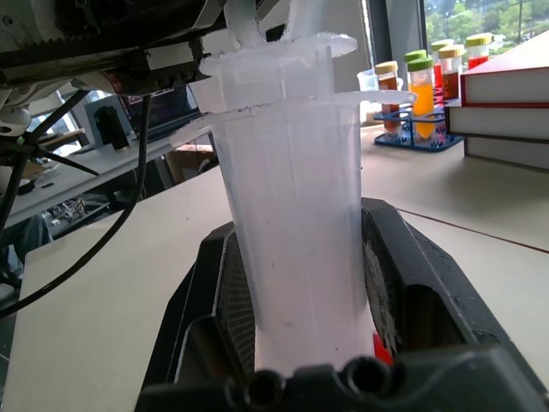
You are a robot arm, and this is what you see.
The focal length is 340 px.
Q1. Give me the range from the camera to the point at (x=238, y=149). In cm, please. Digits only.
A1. 7.3

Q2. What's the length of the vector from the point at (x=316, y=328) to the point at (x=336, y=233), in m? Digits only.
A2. 0.027

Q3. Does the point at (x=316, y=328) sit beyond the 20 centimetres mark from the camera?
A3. no

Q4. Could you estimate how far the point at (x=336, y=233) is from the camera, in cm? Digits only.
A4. 7.7

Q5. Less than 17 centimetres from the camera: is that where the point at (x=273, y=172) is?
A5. yes

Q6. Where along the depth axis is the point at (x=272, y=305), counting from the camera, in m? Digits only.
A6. 0.084

